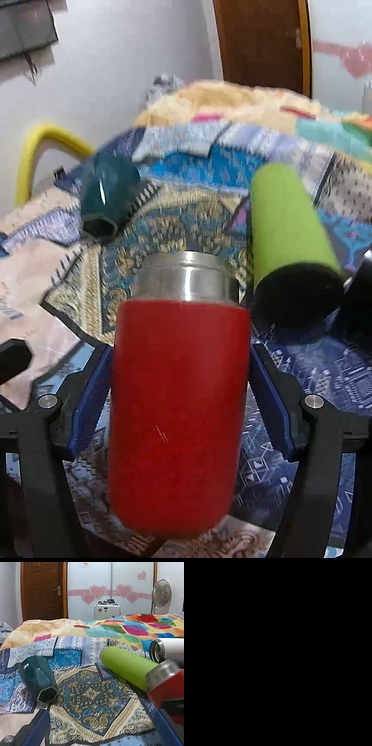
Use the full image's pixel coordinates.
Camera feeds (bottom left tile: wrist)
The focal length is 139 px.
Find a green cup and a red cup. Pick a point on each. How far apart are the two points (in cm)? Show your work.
Green cup: pixel (124, 667), depth ~ 29.8 cm
Red cup: pixel (172, 687), depth ~ 14.7 cm
Offset across the image ~ 4.4 cm
Depth offset = 29.8 - 14.7 = 15.1 cm
Straight-line distance = sqrt(offset across the image**2 + depth offset**2) = sqrt(4.4**2 + 15.1**2) = 15.7 cm
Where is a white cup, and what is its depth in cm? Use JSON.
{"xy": [172, 649], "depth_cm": 34.7}
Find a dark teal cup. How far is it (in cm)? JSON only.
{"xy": [38, 678], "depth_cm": 23.7}
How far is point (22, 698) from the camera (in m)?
0.26
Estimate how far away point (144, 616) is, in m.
1.14
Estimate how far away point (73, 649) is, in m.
0.55
